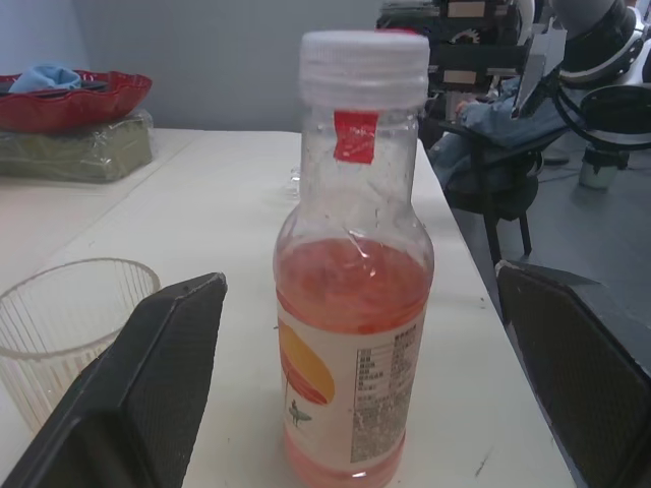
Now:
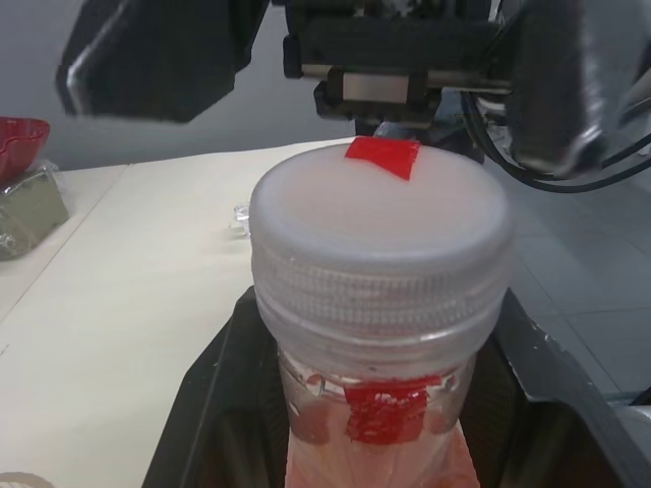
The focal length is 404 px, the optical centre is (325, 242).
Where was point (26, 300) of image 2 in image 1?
[113, 212]
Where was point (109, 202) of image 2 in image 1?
[185, 155]
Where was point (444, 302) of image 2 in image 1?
[409, 86]
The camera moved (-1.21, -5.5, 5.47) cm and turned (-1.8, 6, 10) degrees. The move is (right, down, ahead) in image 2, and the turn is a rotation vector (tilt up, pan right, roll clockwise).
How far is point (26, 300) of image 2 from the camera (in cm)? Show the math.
In image 1: (113, 212)
Lens distortion: small
With the camera's turn undone = (113, 212) rotated by (1.8, -6, -10) degrees = (52, 241)
Disparity in y = 241 - 300 = -59 px
Pixels from centre = 241 - 242 = -1 px
Depth = (focal length · move down - pixels from centre · move ahead) / disparity = (404 · (-5.5) - (-1) · 5.47) / (-59) = (-2222 - (-5.47)) / (-59) = -2216.53 / (-59) = 37.6 cm
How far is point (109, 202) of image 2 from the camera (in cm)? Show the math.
In image 1: (185, 155)
Lens distortion: small
With the camera's turn undone = (185, 155) rotated by (1.8, -6, -10) degrees = (120, 168)
Disparity in y = 168 - 202 = -34 px
Pixels from centre = 168 - 242 = -74 px
Depth = (focal length · move down - pixels from centre · move ahead) / disparity = (404 · (-5.5) - (-74) · 5.47) / (-34) = (-2222 - (-404.78)) / (-34) = -1817.22 / (-34) = 53.4 cm
